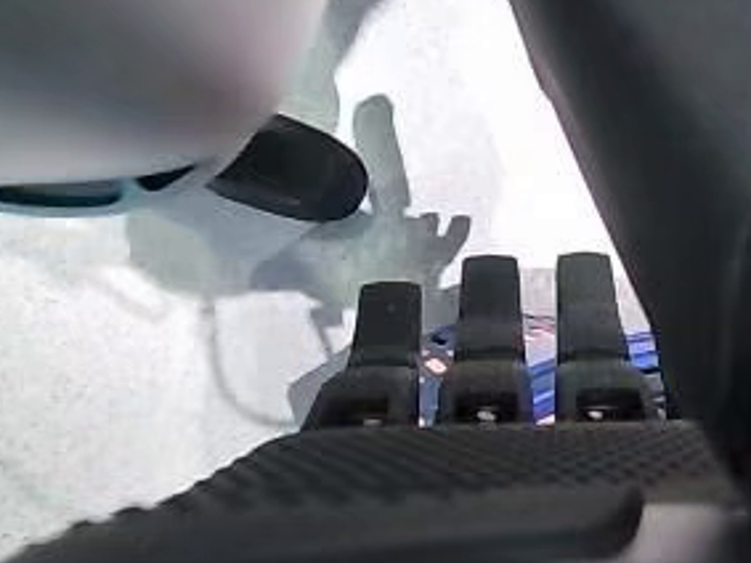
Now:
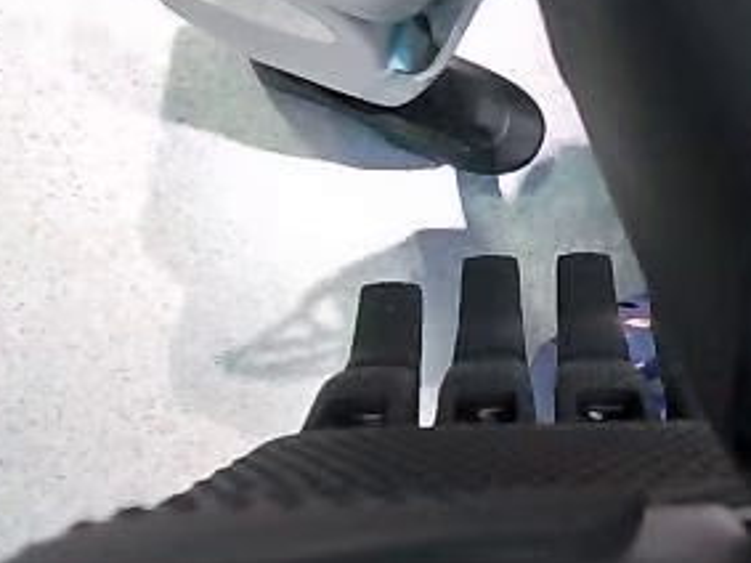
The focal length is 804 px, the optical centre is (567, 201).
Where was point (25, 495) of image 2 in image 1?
out of view
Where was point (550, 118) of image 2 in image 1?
[370, 173]
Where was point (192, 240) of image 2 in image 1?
[27, 292]
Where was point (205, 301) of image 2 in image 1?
[43, 347]
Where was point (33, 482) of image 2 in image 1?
out of view
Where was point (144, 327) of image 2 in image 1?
out of view
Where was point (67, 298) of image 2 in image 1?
out of view
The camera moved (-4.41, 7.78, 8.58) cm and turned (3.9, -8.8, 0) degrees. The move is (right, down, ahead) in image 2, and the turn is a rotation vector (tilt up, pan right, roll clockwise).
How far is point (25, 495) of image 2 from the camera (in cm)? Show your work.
Match in image 1: out of view, so can't triangulate
Depth ≈ 50.6 cm
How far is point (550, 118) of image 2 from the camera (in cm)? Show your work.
Match in image 1: (370, 173)
Lens distortion: small
Corrected for the turn = (370, 173) rotated by (-3.9, 8.8, 0) degrees = (497, 228)
Parallax in y = 228 − 118 = 110 px
Pixels from centre = 228 − 201 = 27 px
Depth = (focal length × move down − pixels from centre × move ahead) ÷ parallax = (804 × 7.78 − 27 × 8.58) ÷ 110 = (6255.12 − 231.66) ÷ 110 = 6023.46 ÷ 110 = 54.8 cm
